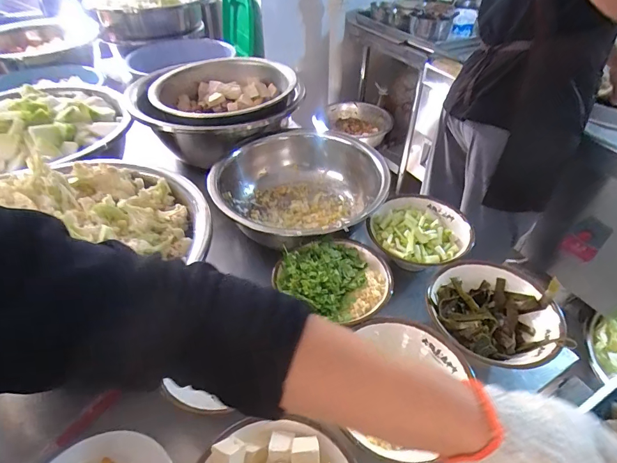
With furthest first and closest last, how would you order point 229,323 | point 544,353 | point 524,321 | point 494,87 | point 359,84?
point 359,84, point 494,87, point 524,321, point 544,353, point 229,323

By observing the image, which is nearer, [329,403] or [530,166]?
[329,403]

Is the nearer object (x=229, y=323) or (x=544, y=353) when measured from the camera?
(x=229, y=323)

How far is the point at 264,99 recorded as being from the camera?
38.45 inches

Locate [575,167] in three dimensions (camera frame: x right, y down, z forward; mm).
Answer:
(867, -208, 1211)

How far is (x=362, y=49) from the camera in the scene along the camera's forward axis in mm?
2133

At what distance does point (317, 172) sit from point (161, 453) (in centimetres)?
62.9

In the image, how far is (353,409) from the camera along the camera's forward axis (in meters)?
0.237

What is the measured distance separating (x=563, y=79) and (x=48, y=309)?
40.14 inches

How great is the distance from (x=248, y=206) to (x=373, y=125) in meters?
1.429

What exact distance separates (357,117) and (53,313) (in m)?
1.923

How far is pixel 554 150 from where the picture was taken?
950 millimetres

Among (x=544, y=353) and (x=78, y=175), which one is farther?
(x=78, y=175)

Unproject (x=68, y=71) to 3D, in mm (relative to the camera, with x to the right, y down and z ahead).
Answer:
(-672, -446, 1046)

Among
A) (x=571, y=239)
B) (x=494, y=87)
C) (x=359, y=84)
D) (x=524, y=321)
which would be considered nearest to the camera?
(x=524, y=321)

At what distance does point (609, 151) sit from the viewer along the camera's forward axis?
112.4 cm

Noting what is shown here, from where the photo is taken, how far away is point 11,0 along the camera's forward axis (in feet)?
4.753

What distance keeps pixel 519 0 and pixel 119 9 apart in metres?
1.062

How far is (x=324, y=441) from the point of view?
0.406 m

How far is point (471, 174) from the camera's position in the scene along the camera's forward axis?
1113mm

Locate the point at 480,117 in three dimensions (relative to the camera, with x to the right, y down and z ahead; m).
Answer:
(0.475, -0.313, 1.031)

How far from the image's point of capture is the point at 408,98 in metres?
2.154

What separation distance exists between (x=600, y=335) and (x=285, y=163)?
1.227m
